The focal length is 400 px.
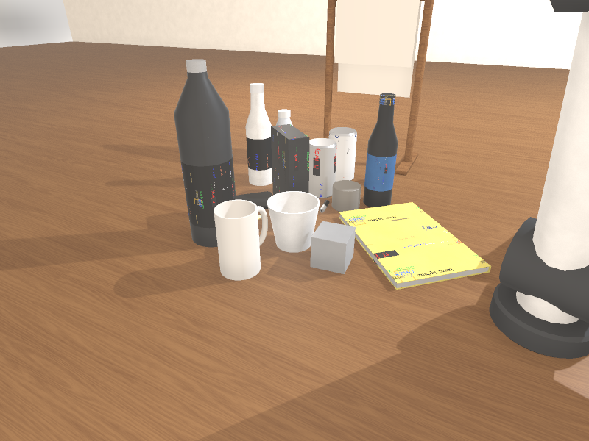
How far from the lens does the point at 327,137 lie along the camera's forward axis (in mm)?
1147

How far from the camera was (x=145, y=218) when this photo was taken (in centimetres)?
82.5

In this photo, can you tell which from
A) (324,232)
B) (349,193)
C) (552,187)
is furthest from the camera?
(349,193)

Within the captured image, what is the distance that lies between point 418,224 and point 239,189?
16.36 inches

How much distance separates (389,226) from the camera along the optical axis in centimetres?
76.7

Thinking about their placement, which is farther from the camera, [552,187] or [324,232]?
[324,232]

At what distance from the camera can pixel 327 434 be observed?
0.411m

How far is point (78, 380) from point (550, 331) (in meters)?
0.566

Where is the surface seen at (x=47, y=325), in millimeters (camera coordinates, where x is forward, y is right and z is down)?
(551, -338, 145)

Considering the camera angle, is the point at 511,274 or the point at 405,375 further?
the point at 511,274

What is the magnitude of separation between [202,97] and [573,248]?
0.528 meters

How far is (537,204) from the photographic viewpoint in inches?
34.38

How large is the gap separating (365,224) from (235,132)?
2.465ft

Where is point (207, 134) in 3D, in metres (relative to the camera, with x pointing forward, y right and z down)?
(0.631, -0.137, -0.134)

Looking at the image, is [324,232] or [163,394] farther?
[324,232]

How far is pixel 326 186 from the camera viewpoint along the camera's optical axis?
0.889 meters

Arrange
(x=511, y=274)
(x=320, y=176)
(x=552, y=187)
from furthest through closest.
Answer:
1. (x=320, y=176)
2. (x=511, y=274)
3. (x=552, y=187)

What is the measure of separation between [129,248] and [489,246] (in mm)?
648

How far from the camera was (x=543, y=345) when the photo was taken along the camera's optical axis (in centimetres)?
49.1

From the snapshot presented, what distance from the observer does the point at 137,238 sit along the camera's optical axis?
0.755 metres

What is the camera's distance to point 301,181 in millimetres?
744

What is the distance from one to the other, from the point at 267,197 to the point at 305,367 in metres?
0.473

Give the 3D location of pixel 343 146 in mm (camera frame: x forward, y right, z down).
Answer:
(936, 114, -172)
